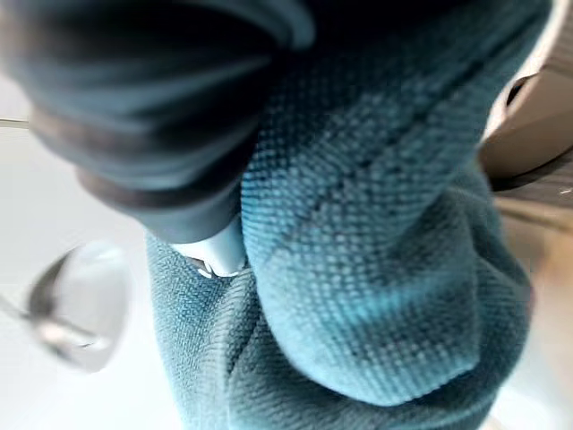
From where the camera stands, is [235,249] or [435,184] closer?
[435,184]

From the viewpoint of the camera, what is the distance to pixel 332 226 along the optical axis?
63mm

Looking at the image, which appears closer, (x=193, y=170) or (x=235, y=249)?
(x=193, y=170)

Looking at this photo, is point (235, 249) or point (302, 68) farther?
point (235, 249)

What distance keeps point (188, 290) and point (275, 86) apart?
70 mm

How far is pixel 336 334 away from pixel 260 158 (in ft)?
0.158

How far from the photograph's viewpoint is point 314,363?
77mm

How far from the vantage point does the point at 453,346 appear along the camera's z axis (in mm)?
69

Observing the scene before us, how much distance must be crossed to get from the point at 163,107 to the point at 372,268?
0.054m

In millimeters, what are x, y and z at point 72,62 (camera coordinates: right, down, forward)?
(-33, -27, 46)

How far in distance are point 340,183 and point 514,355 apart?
76 millimetres

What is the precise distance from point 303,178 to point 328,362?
4.8 centimetres

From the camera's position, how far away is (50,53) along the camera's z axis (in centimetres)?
4.5

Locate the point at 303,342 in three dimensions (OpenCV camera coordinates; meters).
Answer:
(0.008, 0.031, 0.076)

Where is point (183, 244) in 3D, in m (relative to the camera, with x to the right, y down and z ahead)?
(-0.025, 0.004, 0.080)

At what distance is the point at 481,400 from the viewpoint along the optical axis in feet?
0.259

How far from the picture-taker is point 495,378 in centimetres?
8.0

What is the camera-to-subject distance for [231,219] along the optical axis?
0.080 meters

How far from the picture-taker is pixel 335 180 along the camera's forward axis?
6.1 cm

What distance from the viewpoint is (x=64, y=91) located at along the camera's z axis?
0.163 feet

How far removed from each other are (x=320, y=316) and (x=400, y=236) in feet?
0.089
